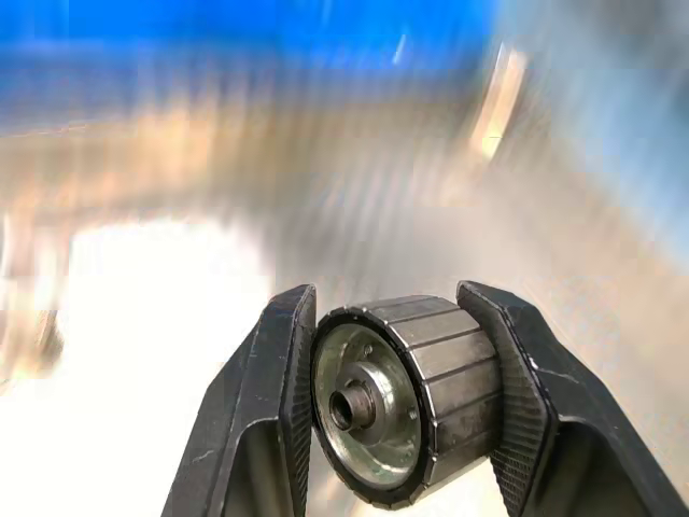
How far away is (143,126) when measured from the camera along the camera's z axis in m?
0.23

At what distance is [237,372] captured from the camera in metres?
0.07

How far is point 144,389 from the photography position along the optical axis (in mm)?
162

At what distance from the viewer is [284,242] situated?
9.00 inches

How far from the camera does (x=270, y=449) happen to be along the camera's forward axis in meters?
0.06

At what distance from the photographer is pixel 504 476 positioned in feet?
0.24

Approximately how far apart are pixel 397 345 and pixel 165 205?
0.18 m

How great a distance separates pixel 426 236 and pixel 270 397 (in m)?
0.21

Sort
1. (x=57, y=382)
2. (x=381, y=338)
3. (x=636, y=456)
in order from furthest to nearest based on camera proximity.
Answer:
(x=57, y=382), (x=381, y=338), (x=636, y=456)

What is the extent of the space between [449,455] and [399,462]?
0.01 meters

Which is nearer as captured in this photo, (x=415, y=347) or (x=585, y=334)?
(x=415, y=347)

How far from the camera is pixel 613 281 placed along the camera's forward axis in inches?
11.22

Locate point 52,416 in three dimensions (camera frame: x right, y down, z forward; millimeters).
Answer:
(-102, 54, 146)

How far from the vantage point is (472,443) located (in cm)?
7.0

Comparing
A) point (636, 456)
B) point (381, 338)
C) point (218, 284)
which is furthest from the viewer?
point (218, 284)

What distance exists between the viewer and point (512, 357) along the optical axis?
2.77 inches

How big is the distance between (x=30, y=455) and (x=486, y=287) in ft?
0.51

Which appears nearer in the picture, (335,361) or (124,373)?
(335,361)

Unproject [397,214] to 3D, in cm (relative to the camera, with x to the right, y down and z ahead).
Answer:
(3.6, -2.9, 26.7)

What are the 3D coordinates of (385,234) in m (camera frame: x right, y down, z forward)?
(0.027, -0.016, 0.255)

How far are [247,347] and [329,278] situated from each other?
15.4 cm

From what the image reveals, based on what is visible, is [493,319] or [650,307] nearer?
[493,319]

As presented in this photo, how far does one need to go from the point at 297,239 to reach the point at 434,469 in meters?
0.17
